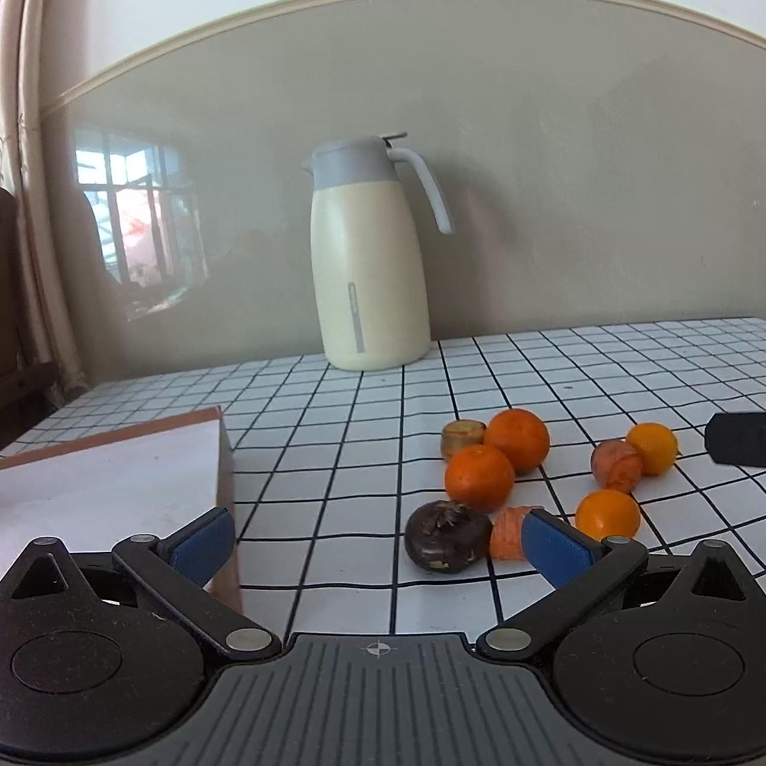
Distance to the camera of the dark purple fruit at (x=446, y=535), compared with the cardboard box at (x=91, y=492): closer.
Measured along the camera's axes, the move that sends the small brown speckled fruit at (x=459, y=433) to where the dark purple fruit at (x=446, y=535) is comes to 2.2 centimetres left, 4.2 centimetres down and 9.1 centimetres back.
In this photo, the way the cardboard box at (x=91, y=492) must go, left or right, to reach the dark purple fruit at (x=446, y=535) is right.
